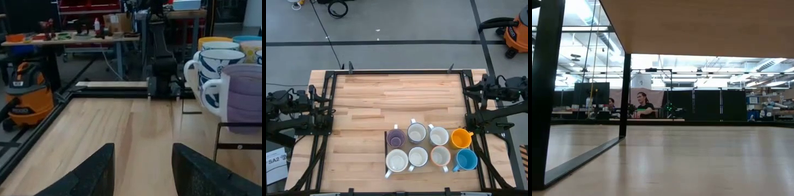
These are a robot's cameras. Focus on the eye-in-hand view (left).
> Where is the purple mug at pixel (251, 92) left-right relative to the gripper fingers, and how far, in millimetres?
Right 172 mm.
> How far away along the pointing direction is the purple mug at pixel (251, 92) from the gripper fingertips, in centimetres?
23.2 cm.
